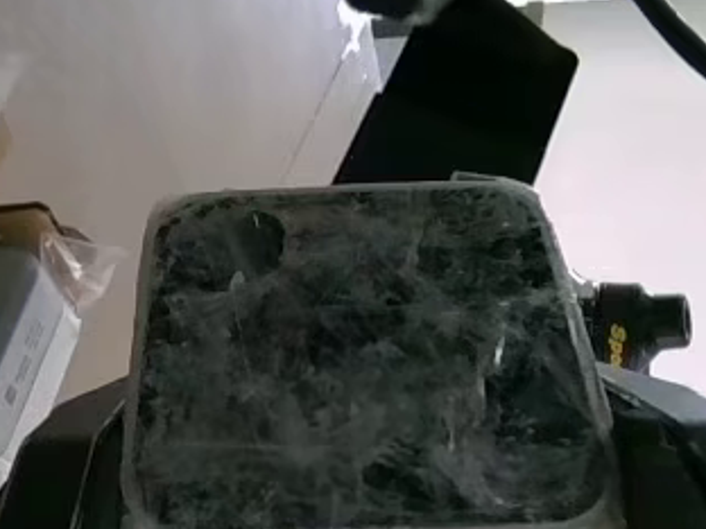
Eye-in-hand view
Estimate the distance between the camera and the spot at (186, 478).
About 73 mm.
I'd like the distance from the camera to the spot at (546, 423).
About 79 mm.
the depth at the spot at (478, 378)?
About 81 mm.
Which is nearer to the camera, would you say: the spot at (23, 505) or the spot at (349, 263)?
It looks like the spot at (23, 505) is nearer.
